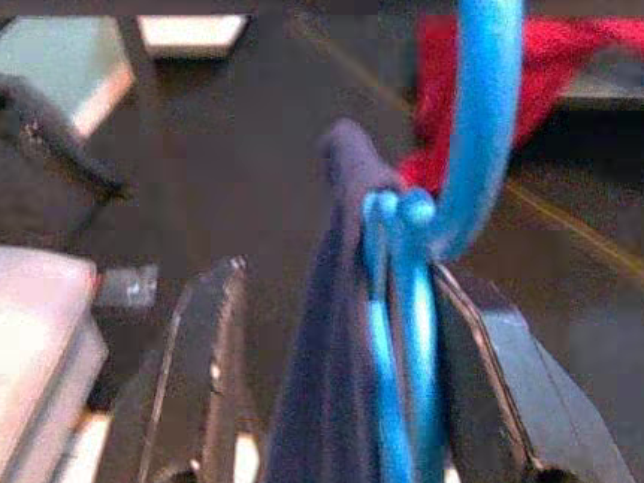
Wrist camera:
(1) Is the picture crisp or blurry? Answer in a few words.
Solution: Blurry and grainy
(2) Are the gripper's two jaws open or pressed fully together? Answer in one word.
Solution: Open
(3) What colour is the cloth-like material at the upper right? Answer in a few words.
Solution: Bright red
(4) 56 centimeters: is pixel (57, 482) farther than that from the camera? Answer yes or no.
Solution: yes
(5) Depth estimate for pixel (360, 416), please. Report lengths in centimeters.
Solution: approx. 11.6 centimeters
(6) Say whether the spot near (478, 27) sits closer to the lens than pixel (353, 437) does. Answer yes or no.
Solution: yes
